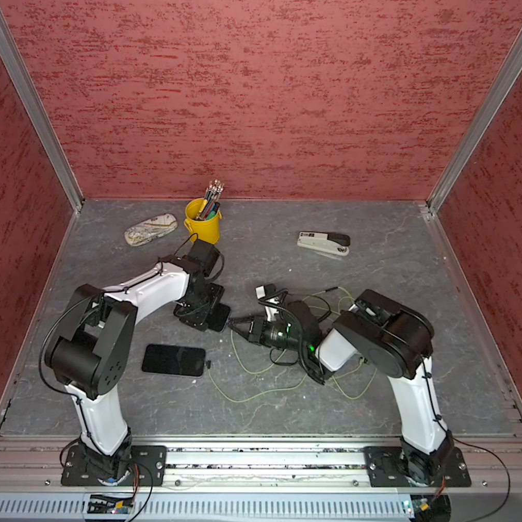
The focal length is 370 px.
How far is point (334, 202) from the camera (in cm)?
124.6
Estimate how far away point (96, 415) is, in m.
0.561
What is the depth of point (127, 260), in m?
1.088
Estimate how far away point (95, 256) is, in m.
1.086
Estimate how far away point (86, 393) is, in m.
0.506
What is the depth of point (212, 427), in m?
0.808
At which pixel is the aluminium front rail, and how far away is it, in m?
(190, 463), 0.771 m
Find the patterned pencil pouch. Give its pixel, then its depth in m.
(144, 231), 1.111 m
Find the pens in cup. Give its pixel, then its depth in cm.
(209, 211), 105.2 cm
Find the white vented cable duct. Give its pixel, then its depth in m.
(63, 509), 0.713 m
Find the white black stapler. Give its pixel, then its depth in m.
(330, 243), 1.086 m
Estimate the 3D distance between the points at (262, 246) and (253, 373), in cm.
38.4
